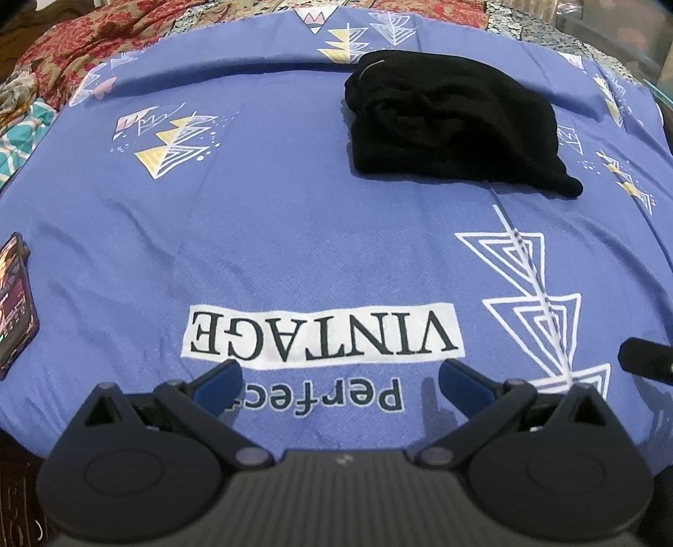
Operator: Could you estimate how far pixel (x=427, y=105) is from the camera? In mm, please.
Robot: 209
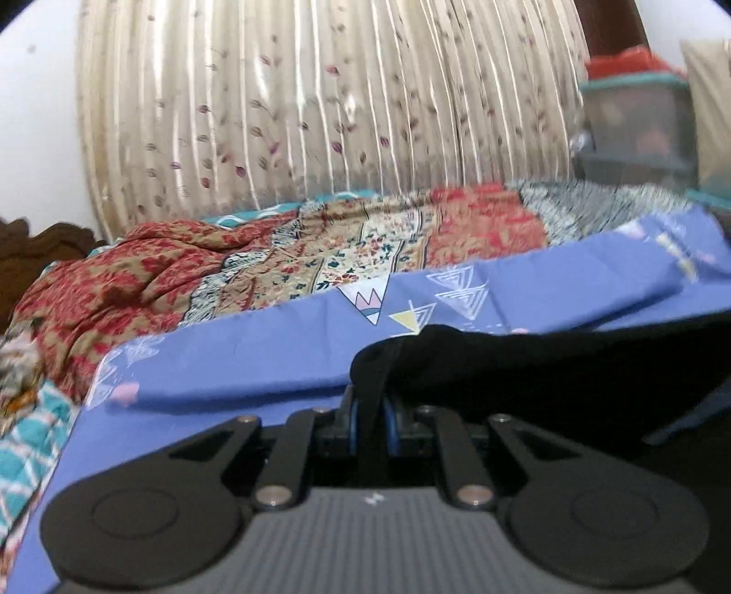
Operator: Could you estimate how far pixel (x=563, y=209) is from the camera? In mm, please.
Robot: 616
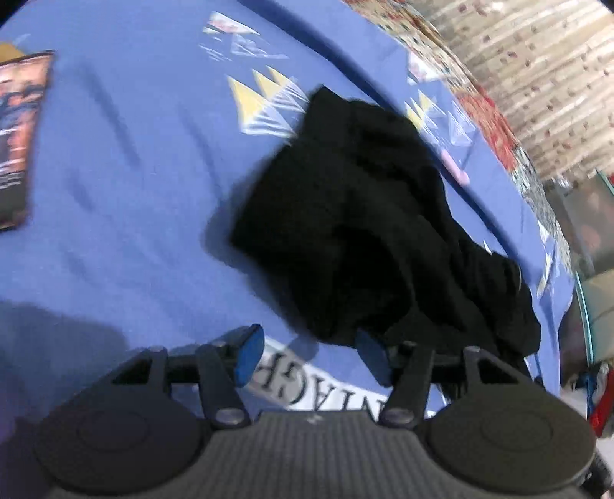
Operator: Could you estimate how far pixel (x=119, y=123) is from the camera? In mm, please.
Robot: 123
